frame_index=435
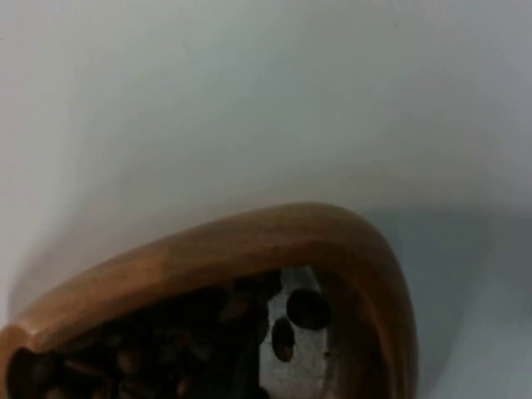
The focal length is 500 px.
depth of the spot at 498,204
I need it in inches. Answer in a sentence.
It's roughly 5 inches from the lens.
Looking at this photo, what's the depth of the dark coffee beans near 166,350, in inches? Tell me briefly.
About 5 inches from the camera.
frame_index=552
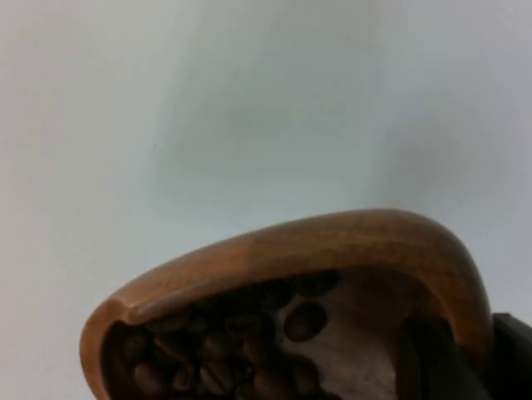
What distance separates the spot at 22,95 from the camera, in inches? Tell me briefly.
Roughly 10 inches.
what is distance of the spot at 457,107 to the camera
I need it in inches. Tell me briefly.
Somewhere near 10 inches.
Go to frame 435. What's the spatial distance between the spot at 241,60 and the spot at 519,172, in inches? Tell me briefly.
approx 3 inches
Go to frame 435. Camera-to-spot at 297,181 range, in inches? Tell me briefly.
Roughly 5 inches from the viewpoint.
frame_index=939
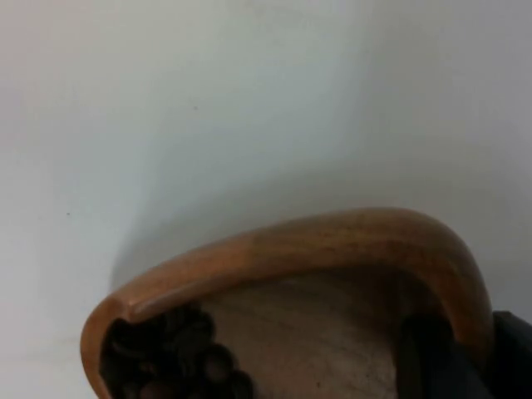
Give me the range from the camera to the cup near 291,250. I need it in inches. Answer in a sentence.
It's roughly 4 inches from the lens.
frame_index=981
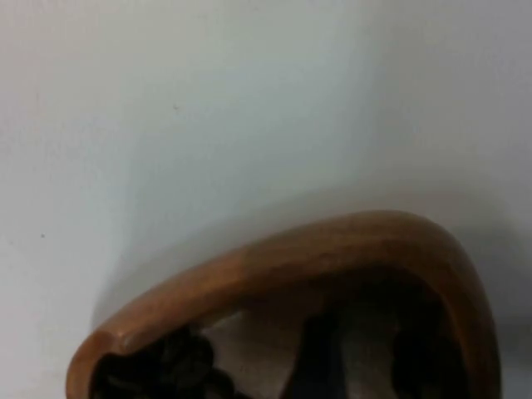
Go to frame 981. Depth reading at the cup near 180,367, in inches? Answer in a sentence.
The cup near 180,367 sits about 5 inches away.
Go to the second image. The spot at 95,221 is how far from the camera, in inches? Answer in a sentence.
It's roughly 10 inches from the lens.
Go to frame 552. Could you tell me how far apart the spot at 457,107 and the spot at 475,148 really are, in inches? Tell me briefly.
Approximately 1 inch.
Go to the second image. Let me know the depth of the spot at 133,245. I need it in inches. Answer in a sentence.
The camera is 10 inches from the spot at 133,245.
